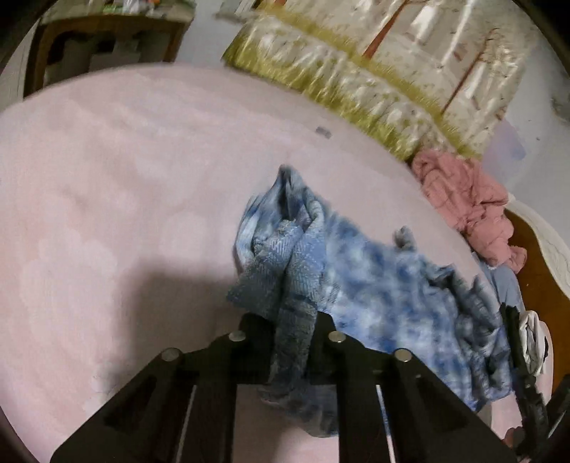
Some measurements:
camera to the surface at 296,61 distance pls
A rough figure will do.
The camera sees the surface at 296,61 at a depth of 32 in.
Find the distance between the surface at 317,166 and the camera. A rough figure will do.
In camera coordinates, the surface at 317,166 has a depth of 15 in.
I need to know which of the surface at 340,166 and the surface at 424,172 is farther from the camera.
Comparing the surface at 340,166 with the surface at 424,172, the object at greater depth is the surface at 424,172.
